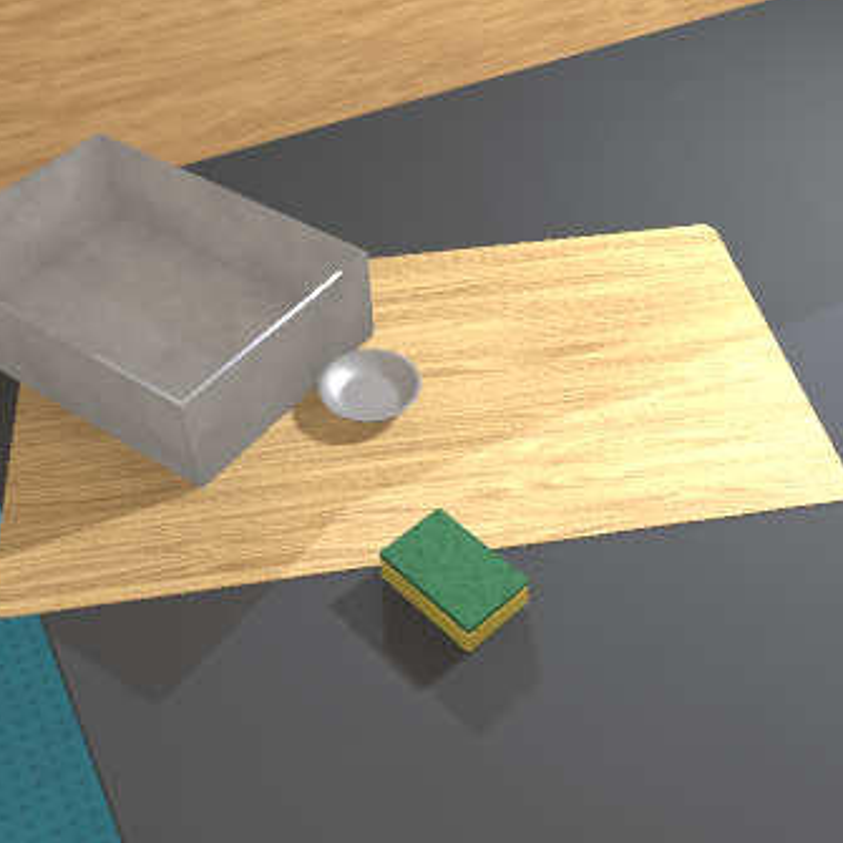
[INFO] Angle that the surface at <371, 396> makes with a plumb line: 90 degrees
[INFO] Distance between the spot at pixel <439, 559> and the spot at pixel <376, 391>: 190 mm
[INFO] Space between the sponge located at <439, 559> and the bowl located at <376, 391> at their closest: 103 mm
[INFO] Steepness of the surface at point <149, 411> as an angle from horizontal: 90 degrees
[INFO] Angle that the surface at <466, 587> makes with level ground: 0 degrees
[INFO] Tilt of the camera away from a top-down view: 44 degrees
